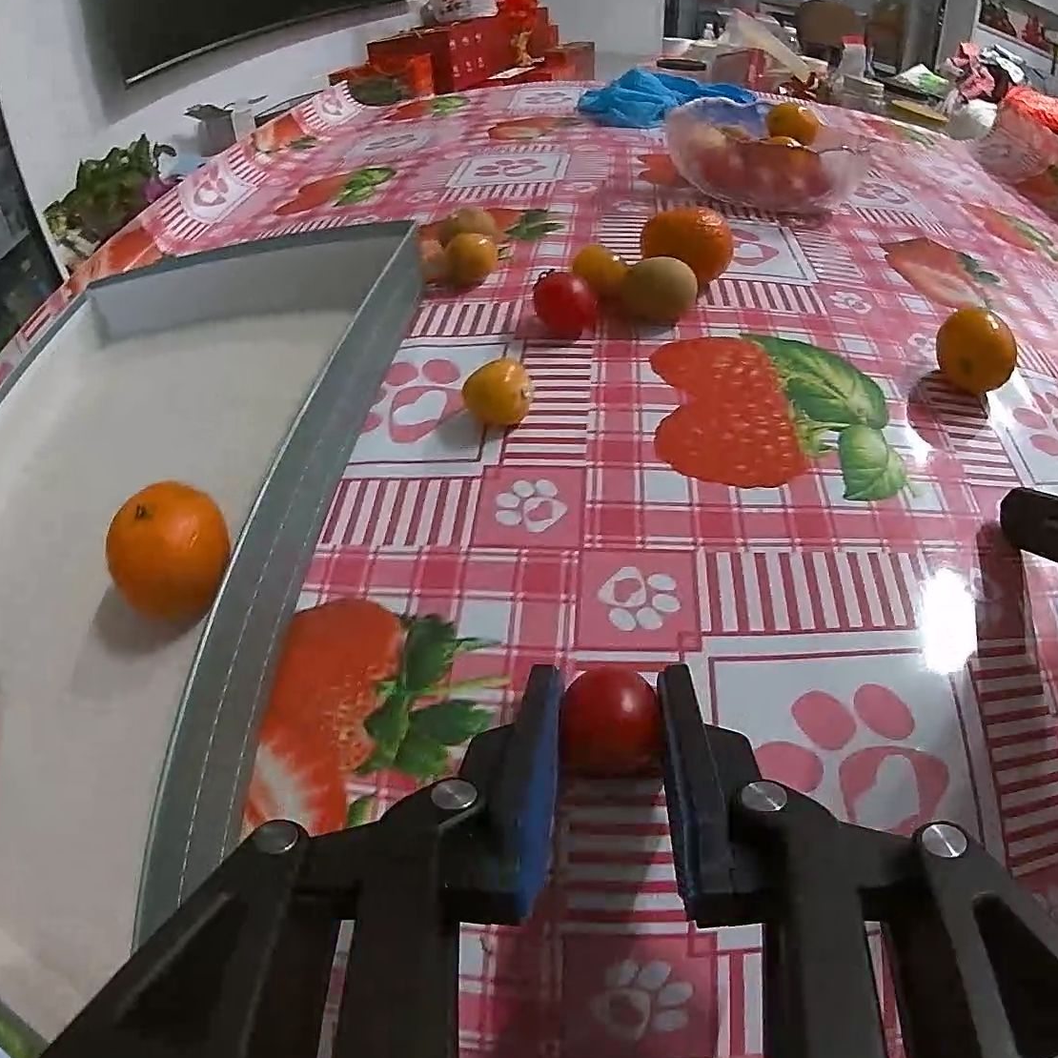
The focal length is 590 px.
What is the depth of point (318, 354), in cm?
20.7
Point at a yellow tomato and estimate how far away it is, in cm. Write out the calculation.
Pixel: (497, 392)
Edges: (467, 412), (529, 380)
Span in pixels = √((529 − 467)² + (412 − 380)²) = 70 px
Real span ≈ 2.2 cm
Distance from the camera = focal length × real span / span in pixels = 590 × 2.2 / 70 = 18.5 cm
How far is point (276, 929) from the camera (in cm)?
4.9
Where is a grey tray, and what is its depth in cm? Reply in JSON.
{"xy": [300, 473], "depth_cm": 14.1}
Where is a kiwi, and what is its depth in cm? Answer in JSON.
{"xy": [660, 291], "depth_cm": 20.8}
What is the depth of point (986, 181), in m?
0.417
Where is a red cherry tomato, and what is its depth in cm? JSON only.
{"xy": [612, 718], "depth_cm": 10.9}
